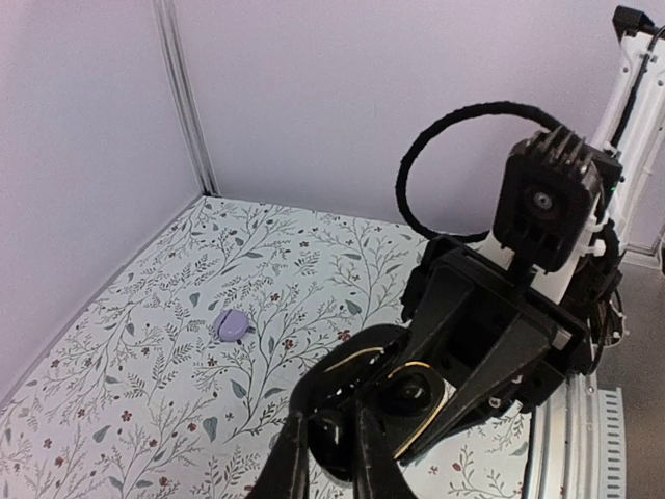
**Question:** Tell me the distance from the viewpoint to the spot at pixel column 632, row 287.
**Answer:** About 44.9 cm

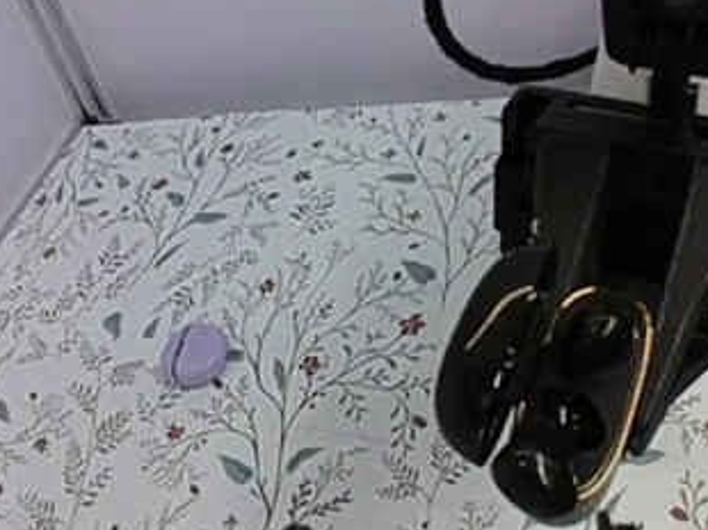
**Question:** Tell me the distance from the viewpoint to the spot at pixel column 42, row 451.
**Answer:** About 54.2 cm

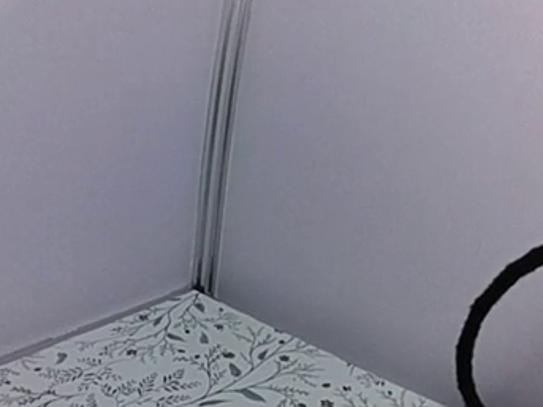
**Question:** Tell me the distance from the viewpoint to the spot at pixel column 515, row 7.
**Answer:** About 57.1 cm

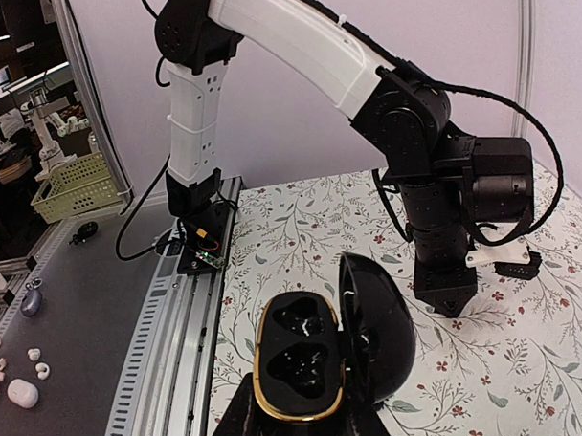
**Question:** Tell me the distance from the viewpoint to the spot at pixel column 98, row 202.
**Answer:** About 76.6 cm

